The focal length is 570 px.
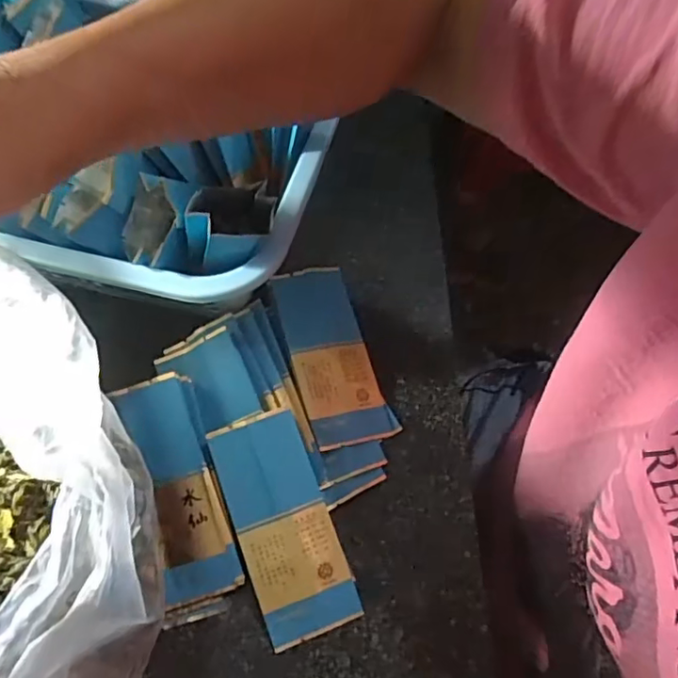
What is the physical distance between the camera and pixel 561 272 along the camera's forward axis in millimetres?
552

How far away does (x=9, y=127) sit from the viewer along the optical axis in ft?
0.578

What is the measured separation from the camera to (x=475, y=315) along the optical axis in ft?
1.898

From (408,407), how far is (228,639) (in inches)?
7.20

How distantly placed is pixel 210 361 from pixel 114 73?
0.199 m

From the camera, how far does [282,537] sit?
1.077 feet

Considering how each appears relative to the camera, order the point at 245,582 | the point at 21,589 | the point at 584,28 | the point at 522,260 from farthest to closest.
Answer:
the point at 522,260 > the point at 245,582 > the point at 584,28 > the point at 21,589

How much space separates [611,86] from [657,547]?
0.679 feet

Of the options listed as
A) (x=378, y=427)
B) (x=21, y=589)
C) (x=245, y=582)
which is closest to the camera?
(x=21, y=589)

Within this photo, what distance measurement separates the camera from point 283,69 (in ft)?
0.783

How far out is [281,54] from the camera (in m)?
0.235

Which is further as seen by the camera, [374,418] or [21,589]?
[374,418]

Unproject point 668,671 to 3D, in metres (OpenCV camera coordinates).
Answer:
(0.137, 0.139, 0.234)

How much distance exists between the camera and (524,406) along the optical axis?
494mm

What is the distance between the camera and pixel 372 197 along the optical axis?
48.6cm

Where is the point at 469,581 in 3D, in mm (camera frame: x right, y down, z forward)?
(78, 145, 336)

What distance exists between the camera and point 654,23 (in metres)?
0.229

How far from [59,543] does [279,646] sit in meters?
0.160

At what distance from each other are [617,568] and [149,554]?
22.5 centimetres

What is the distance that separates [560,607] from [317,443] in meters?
0.183

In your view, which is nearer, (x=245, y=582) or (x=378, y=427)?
(x=245, y=582)

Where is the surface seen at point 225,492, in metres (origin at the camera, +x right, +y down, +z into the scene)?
(-0.069, 0.094, 0.341)

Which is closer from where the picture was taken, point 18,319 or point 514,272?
point 18,319
